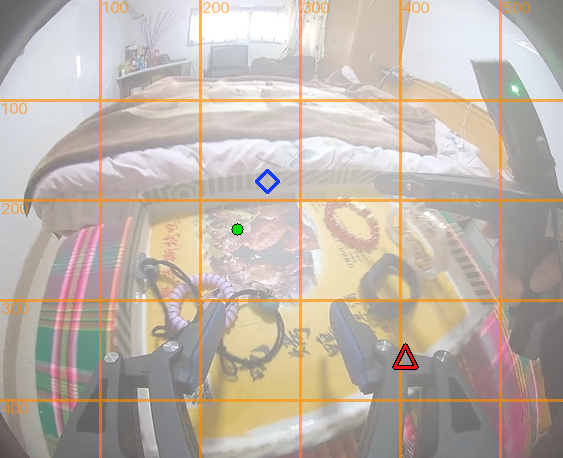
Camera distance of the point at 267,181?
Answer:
~9.1 inches
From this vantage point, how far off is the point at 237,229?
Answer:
~8.2 inches
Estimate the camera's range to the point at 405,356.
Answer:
~2.6 inches
